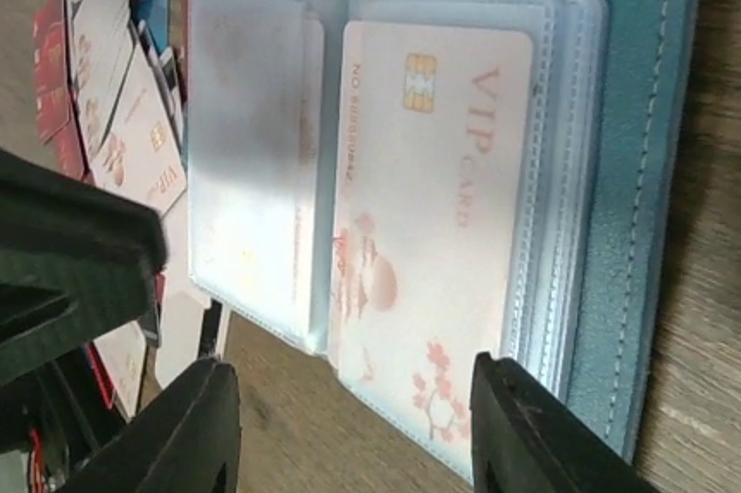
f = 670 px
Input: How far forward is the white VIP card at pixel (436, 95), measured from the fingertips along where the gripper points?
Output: 5.2 centimeters
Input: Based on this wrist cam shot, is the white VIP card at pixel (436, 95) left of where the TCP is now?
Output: no
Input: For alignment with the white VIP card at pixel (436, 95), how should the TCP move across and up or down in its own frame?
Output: right by 1.6 centimeters and up by 2.6 centimeters
